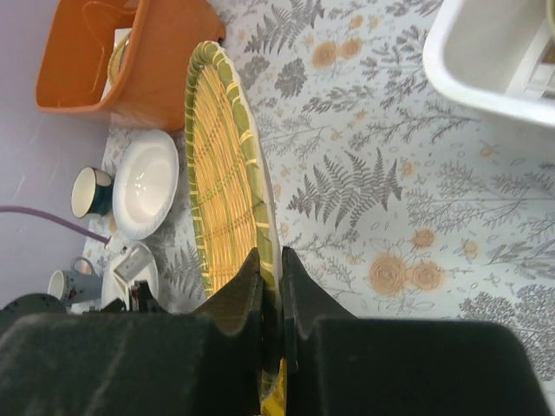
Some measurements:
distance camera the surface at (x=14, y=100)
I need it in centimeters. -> Looks like 71.0 centimeters.
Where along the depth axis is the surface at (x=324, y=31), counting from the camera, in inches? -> The depth is 19.2 inches.
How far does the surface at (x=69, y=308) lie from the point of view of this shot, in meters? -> Approximately 0.793 meters.
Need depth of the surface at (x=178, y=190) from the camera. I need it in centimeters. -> That's 62.9 centimeters.
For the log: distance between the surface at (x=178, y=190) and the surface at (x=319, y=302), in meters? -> The distance is about 0.579 meters.
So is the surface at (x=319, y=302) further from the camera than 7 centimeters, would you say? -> yep
